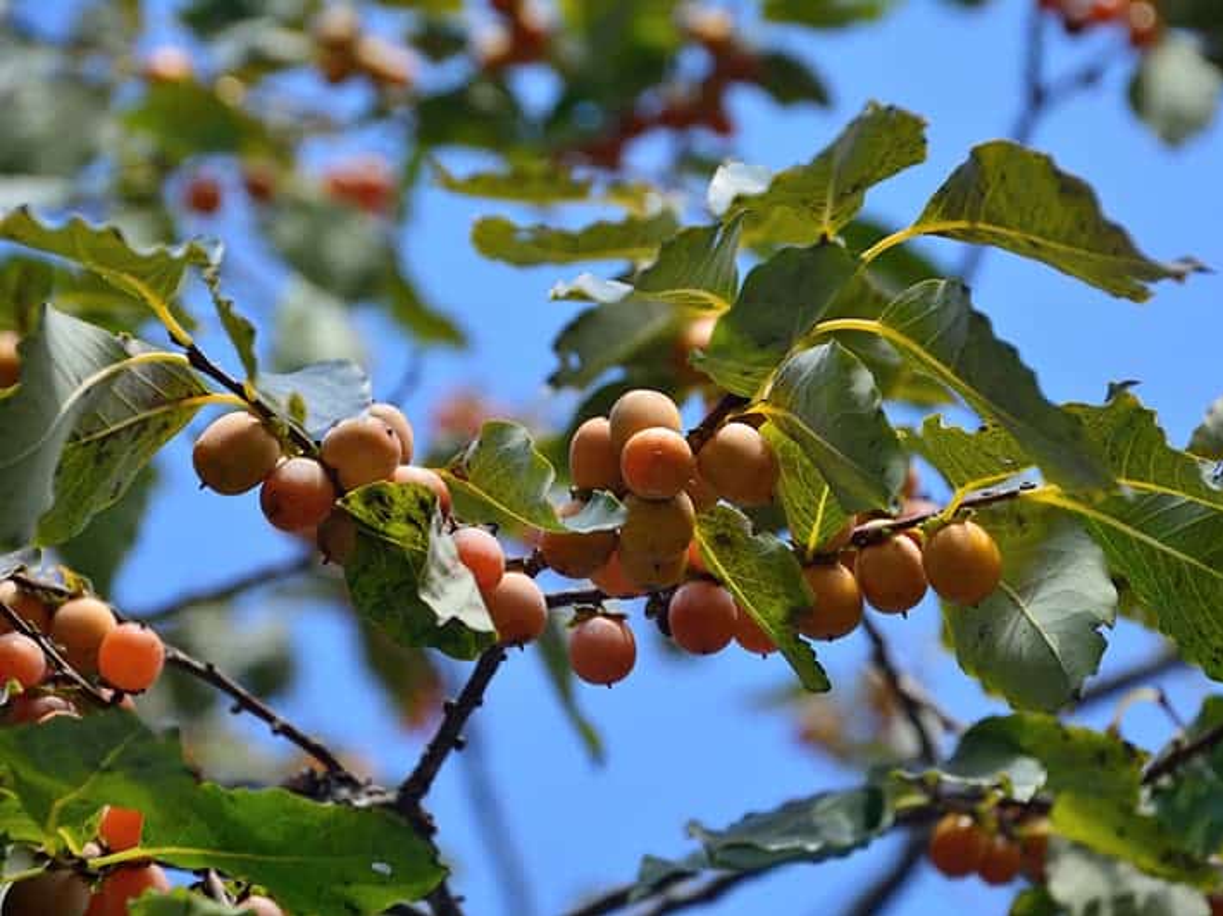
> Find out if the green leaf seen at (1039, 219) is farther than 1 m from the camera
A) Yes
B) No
B)
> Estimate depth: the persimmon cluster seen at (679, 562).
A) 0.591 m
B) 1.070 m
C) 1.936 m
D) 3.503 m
A)
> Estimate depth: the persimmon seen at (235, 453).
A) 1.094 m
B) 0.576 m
B)
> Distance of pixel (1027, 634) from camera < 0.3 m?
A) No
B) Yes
A)
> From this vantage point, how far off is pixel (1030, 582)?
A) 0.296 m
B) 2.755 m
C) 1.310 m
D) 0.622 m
D)
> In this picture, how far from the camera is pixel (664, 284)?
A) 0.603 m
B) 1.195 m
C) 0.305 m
A)
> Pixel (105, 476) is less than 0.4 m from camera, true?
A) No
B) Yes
A)
